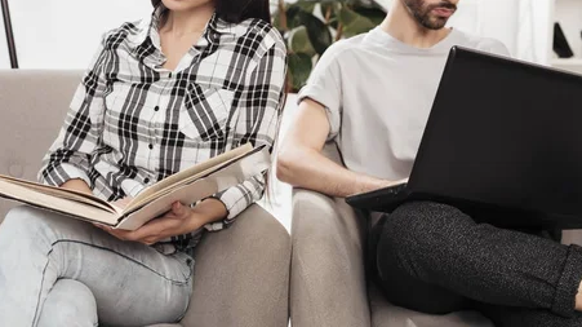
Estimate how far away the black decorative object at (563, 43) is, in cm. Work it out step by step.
Opposite edges: (554, 22), (571, 57)
True span ≈ 14.4 cm
Span in the image = sqrt((571 - 554)^2 + (57 - 22)^2) = 39 px
Focal length ≈ 850 px
Depth = focal length * true span / span in the image = 850 * 14.4 / 39 = 313.8 cm
